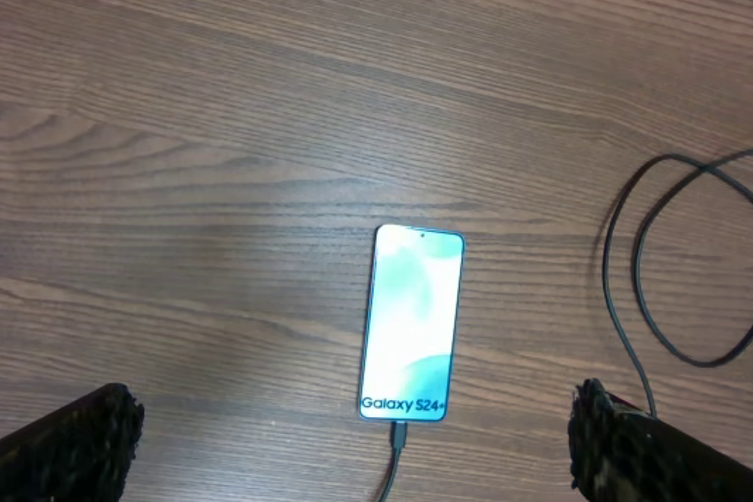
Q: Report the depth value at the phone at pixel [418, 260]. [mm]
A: 377 mm.
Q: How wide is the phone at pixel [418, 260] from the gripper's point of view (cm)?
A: 7.5 cm.
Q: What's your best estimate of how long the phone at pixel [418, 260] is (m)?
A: 0.158 m.
